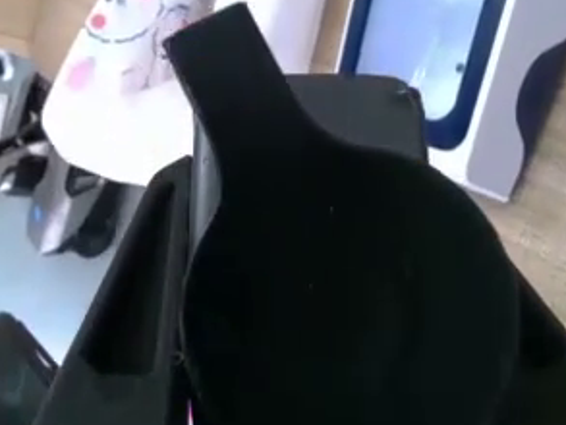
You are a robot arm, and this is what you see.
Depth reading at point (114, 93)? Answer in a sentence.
Looking through the camera, point (114, 93) is about 0.502 meters away.

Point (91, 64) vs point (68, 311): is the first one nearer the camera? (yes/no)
Yes.

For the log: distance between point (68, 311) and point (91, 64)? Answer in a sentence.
distance from point (68, 311) to point (91, 64) is roughly 1.847 meters

